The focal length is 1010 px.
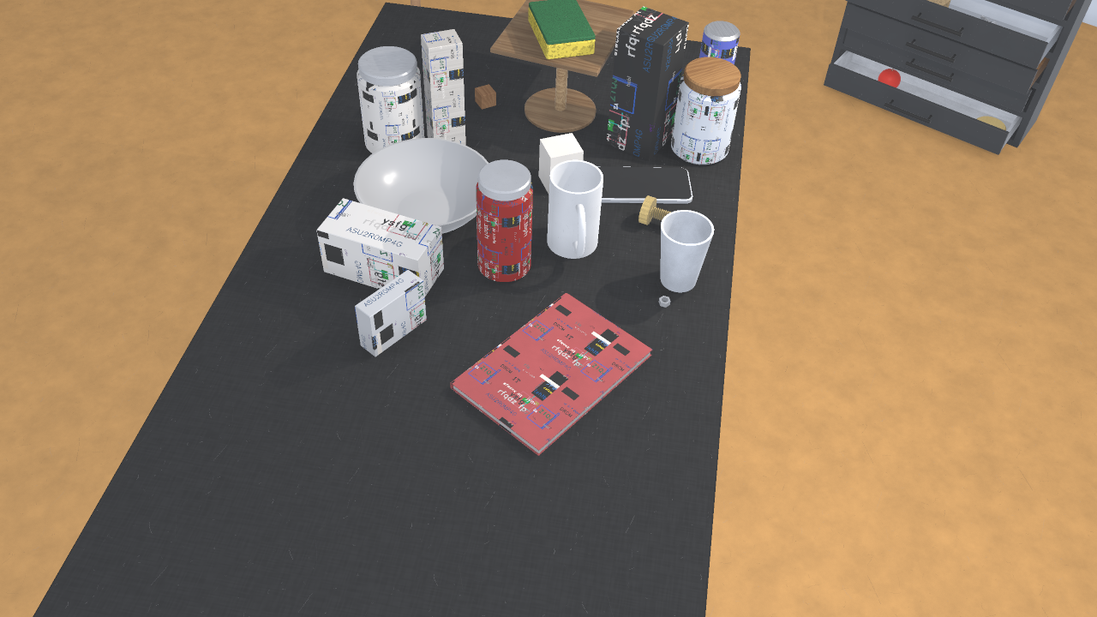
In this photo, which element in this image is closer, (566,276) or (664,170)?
(566,276)

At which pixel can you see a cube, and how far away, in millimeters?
(485, 96), 1540 millimeters

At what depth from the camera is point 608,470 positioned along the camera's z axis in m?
1.104

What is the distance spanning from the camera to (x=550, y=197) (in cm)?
128.6

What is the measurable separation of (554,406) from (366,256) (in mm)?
306

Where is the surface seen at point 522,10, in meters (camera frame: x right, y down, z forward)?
(-0.038, -0.436, 1.482)

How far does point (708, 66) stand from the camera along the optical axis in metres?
1.414

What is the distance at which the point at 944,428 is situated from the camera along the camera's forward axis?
6.940 feet

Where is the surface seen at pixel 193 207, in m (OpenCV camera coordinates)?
(-0.882, -0.250, 2.516)

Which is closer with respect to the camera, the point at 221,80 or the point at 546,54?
the point at 546,54

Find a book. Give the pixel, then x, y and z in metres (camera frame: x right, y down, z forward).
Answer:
[551,372], at (0.004, 0.075, 1.182)

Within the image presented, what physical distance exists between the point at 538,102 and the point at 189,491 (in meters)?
0.795

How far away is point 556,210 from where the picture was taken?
128.5 centimetres

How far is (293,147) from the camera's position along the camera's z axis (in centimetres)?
269.3

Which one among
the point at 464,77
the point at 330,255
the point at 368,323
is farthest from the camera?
the point at 464,77

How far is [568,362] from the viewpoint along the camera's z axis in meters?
1.193

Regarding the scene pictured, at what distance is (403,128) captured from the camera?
142.2 centimetres

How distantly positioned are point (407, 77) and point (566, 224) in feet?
1.015

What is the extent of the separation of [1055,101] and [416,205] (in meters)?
2.332
